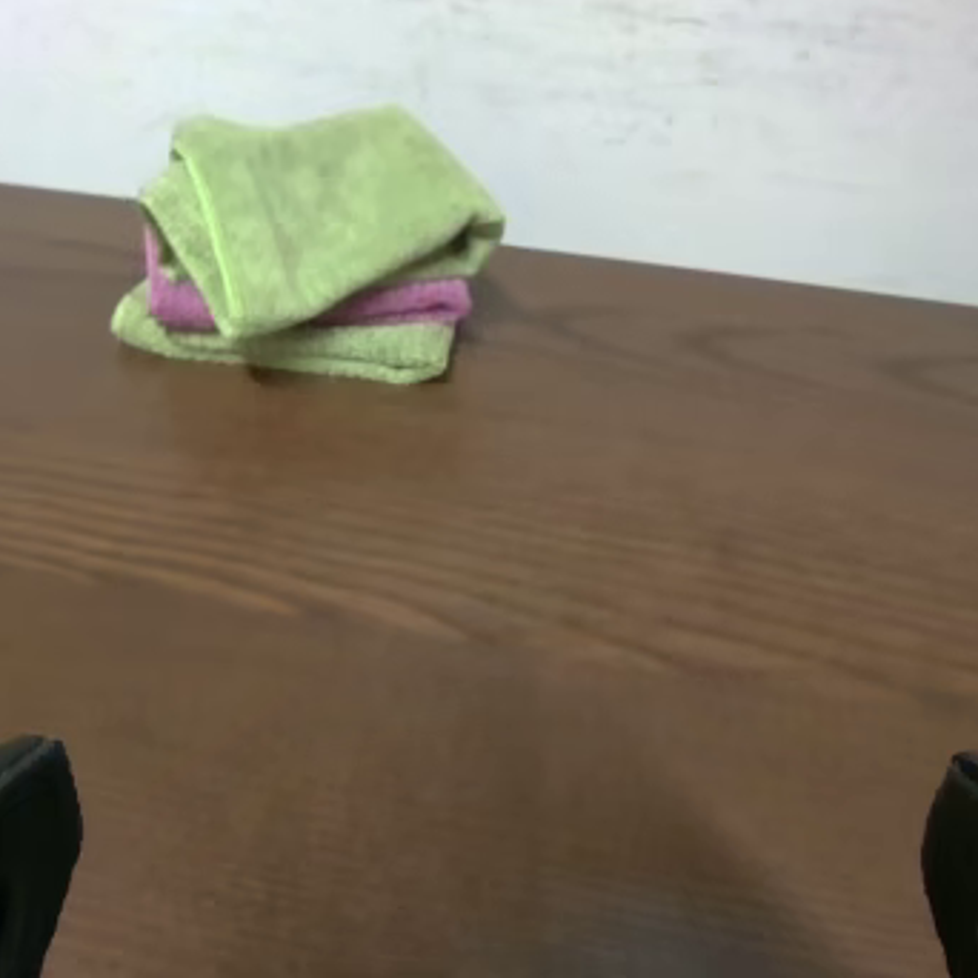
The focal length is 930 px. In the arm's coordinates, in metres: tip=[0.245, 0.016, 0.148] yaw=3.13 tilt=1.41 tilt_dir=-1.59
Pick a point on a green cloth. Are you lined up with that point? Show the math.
Green cloth: pixel (396, 353)
Going straight down, the gripper lands: below the image
Offset right in the image ≈ -0.039 m
Offset up in the image ≈ 0.348 m
Image right, in the arm's axes = (cos(yaw), sin(yaw)) = (cos(3.13), sin(3.13)) = (-1.000, 0.012)
Image up, in the arm's axes = (-sin(yaw), cos(yaw)) = (-0.012, -1.000)
Move = offset right * image right + offset up * image up = -0.039 * (-1.000, 0.012) + 0.348 * (-0.012, -1.000) = (0.035, -0.348) m
New position = tip + move = (0.245, 0.016) + (0.035, -0.348) = (0.280, -0.332) m
Distance to move = sqrt(0.035^2 + (-0.348)^2) = 0.350 m
Lined up (within 0.02 m)? 0.350 >= 0.02, so no
